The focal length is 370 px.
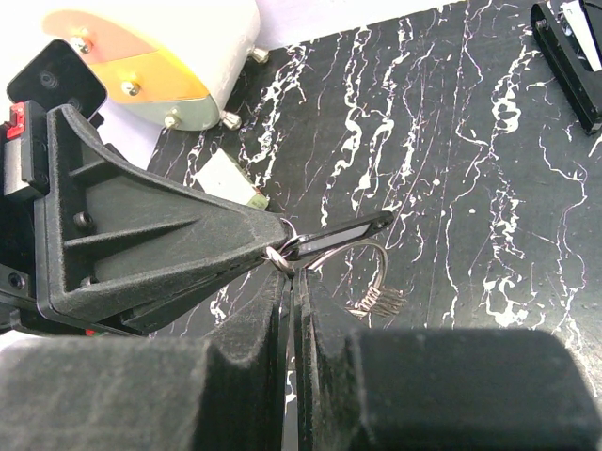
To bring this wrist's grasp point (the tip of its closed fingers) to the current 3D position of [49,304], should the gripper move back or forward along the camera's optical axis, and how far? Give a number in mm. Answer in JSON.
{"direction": "back", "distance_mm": 29}

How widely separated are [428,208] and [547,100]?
155mm

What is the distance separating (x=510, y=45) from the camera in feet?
1.318

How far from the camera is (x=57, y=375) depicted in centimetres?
3.1

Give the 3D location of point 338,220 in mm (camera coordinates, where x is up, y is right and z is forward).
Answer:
(10, 42, 425)

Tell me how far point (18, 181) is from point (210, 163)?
1.279 ft

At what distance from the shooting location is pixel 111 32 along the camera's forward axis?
421 mm

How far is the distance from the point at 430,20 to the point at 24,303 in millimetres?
523

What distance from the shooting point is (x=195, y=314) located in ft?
1.572

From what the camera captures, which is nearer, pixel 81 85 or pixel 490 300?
pixel 81 85

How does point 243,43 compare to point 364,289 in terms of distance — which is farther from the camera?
point 243,43

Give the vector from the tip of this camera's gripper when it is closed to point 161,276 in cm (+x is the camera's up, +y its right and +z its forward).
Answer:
(0.0, -4.1, -1.9)

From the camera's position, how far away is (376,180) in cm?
42.1

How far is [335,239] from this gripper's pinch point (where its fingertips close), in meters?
0.026

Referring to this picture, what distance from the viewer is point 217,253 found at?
0.140m

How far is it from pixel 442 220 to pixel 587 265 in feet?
0.399

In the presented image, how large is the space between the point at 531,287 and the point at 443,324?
79 millimetres

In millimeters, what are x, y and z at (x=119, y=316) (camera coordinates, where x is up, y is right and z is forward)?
(-36, -74, 150)

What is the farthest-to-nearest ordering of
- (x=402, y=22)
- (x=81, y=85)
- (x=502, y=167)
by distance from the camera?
1. (x=402, y=22)
2. (x=502, y=167)
3. (x=81, y=85)

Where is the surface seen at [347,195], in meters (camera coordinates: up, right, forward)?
(0.039, 0.053, 0.431)

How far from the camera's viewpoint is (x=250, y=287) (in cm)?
45.1

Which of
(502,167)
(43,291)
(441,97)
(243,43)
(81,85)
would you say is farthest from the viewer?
(243,43)

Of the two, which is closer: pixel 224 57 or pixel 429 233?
pixel 429 233

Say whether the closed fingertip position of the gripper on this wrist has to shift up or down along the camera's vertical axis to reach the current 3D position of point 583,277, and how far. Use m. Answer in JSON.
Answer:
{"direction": "down", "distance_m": 0.022}

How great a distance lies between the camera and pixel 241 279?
0.463 metres

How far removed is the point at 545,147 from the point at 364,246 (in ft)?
0.641

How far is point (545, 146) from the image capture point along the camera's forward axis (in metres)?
0.345
